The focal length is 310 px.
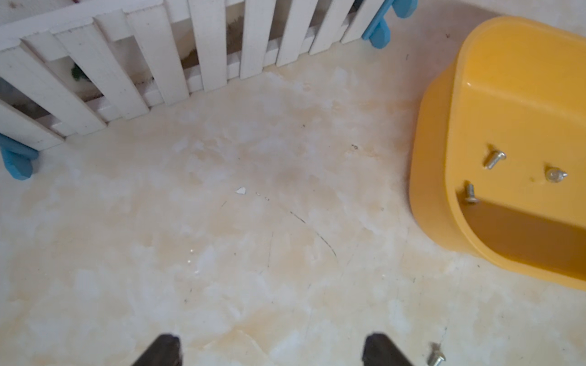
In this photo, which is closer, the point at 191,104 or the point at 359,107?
the point at 191,104

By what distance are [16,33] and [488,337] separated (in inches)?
13.82

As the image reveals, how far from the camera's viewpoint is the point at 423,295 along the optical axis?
0.25 metres

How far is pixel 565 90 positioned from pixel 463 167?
10.6 centimetres

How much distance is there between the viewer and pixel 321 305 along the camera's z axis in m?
0.23

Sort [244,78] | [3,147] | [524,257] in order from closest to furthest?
[3,147] → [244,78] → [524,257]

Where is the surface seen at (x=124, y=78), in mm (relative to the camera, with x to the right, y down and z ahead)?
(-102, -59, 176)

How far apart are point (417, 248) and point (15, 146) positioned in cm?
29.6

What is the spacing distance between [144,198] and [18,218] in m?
0.09

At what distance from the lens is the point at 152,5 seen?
13.8 centimetres

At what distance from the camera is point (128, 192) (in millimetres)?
216

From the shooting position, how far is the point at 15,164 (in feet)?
0.61

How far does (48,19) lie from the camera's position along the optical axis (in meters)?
0.13

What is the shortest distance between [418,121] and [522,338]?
0.18 metres

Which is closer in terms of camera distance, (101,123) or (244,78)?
(101,123)

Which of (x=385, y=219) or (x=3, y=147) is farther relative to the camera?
(x=385, y=219)

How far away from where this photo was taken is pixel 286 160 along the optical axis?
0.801 feet

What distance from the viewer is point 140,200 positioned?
0.22 meters

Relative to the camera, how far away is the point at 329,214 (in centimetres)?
24.5

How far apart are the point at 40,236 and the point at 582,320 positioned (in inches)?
16.81

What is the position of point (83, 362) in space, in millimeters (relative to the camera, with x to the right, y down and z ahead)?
(-140, 112, 194)

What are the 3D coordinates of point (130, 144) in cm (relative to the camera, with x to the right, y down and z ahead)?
(-12.3, -2.7, 22.1)

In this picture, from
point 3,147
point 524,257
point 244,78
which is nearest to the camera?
point 3,147
